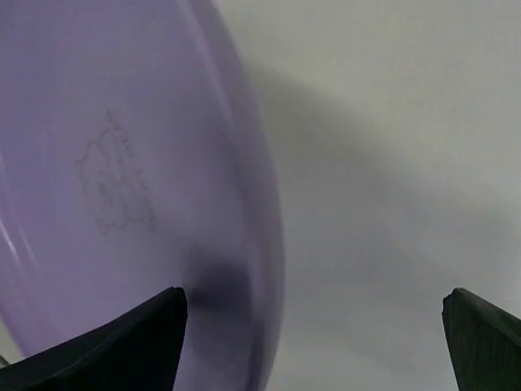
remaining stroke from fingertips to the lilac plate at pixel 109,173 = 41 mm
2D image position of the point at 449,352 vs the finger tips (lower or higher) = lower
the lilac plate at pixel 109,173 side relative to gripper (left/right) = left
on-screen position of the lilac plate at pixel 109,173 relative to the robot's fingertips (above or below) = above
